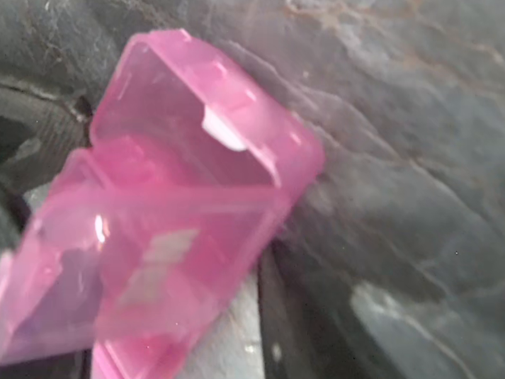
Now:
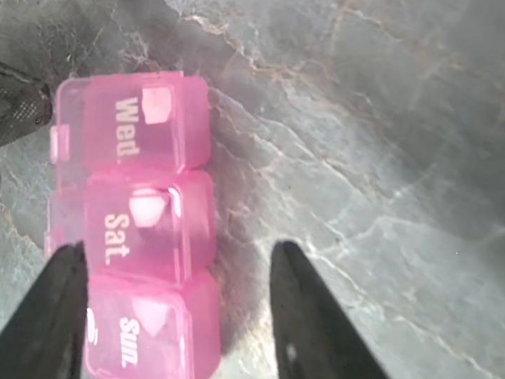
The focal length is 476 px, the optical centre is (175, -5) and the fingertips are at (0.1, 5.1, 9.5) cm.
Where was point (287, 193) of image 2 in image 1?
[348, 207]
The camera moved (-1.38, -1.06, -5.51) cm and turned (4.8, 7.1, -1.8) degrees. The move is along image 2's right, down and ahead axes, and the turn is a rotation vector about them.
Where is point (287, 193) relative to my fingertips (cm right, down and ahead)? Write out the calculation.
Same point in image 1: (348, 207)
Lens distortion: small, but non-square pixels can throw off triangulation
Estimated depth ≈ 14.3 cm
Right of the camera ≈ 3.4 cm
Down from the camera ≈ 5.5 cm
From the fingertips = (right, down, depth) - fingertips = (3.4, 5.5, 14.3) - (0.1, 5.1, 9.5) = (3.3, 0.4, 4.8) cm
Would the fingertips close on that exact spot? no
